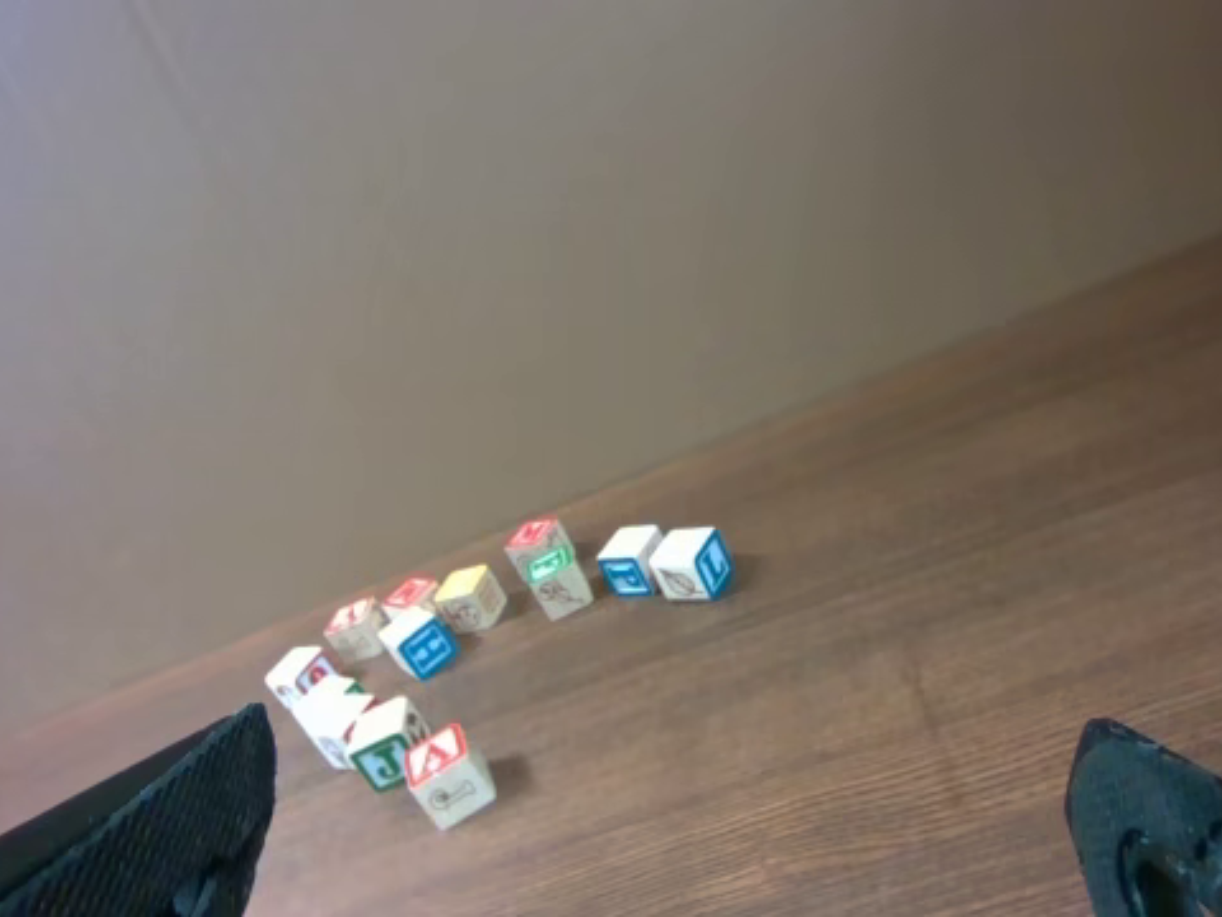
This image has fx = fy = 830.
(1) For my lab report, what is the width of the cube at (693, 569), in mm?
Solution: 45mm
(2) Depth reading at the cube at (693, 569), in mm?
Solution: 441mm
